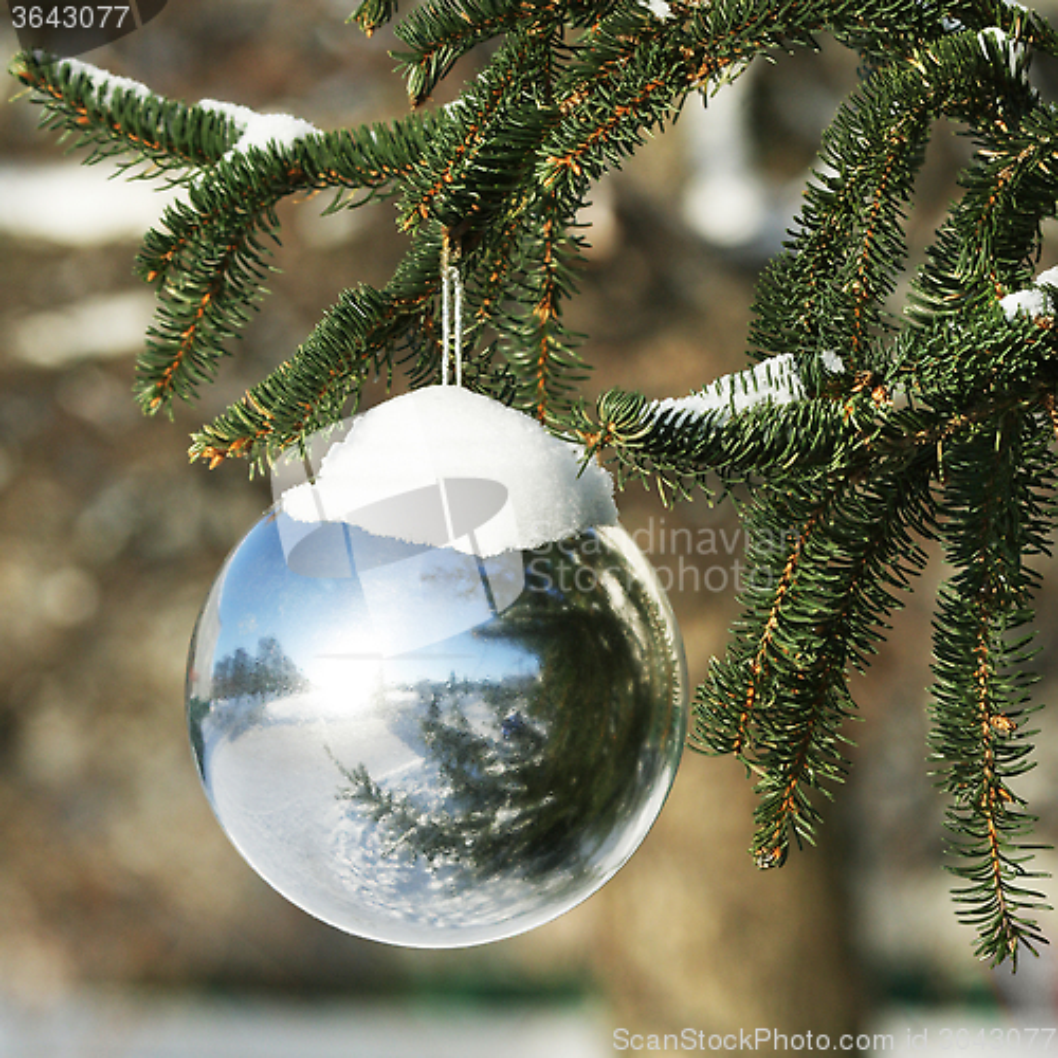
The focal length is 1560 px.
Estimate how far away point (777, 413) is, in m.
0.233
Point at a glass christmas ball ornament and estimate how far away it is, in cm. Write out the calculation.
Position in the image: (436, 680)
Opposite edges: (415, 946), (462, 392)
Span in pixels = √((462 - 415)² + (946 - 392)²) = 556 px
Real span ≈ 8.6 cm
Distance from the camera = focal length · real span / span in pixels = 1560 · 8.6 / 556 = 24.1 cm
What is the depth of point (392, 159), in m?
0.261
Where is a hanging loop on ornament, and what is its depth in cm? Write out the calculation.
Position in the image: (451, 316)
Opposite edges: (447, 233), (455, 384)
Span in pixels = √((455 - 447)² + (384 - 233)²) = 151 px
Real span ≈ 2.7 cm
Distance from the camera = focal length · real span / span in pixels = 1560 · 2.7 / 151 = 27.9 cm
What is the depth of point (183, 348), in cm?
27.8
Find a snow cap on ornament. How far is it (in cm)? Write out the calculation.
Position in the image: (451, 479)
Opposite edges: (274, 475), (612, 483)
Span in pixels = √((612 - 274)² + (483 - 475)²) = 338 px
Real span ≈ 5.3 cm
Distance from the camera = focal length · real span / span in pixels = 1560 · 5.3 / 338 = 24.5 cm
